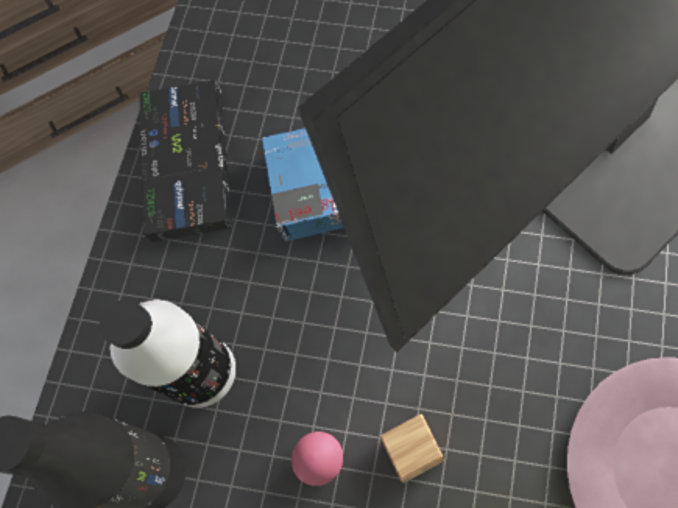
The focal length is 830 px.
camera depth of the ball at 317,458 ... 66 centimeters
real distance the bottle at 167,351 to the ball at 317,458 ... 15 centimeters
Distance (the spot at pixel 226,220, the spot at pixel 401,444) ... 25 centimeters
the bottle at 167,351/the spot at pixel 226,220 farther from lens ... the spot at pixel 226,220
larger camera distance the spot at pixel 663,127 or the spot at pixel 529,7 ... the spot at pixel 663,127
sensor-to-spot at pixel 153,229 distance ... 76 centimeters
straight-line distance the spot at pixel 529,7 to the spot at pixel 153,229 ... 50 centimeters
viewer distance to the spot at pixel 527,215 ... 61 centimeters
